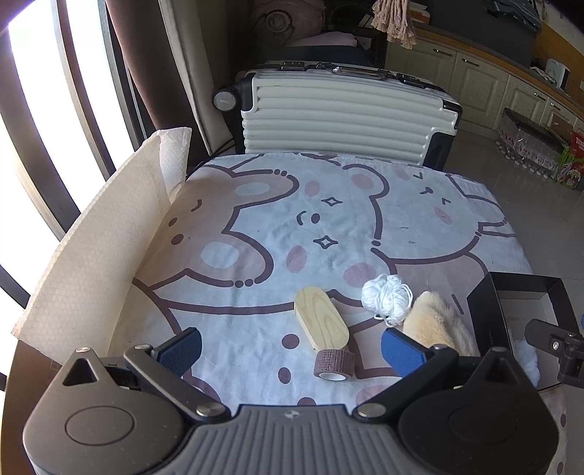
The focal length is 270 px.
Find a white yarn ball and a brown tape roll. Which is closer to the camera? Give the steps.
White yarn ball: pixel (386, 296), depth ≈ 31.8 cm
Brown tape roll: pixel (333, 365), depth ≈ 26.7 cm
Compare the depths: 26.7 < 31.8
Closer: brown tape roll
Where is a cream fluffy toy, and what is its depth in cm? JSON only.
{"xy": [430, 322], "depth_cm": 25.6}
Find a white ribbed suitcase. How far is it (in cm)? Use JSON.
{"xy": [382, 114], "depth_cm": 48.1}
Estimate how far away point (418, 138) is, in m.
0.511
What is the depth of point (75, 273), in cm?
25.7
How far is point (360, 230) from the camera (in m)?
0.437
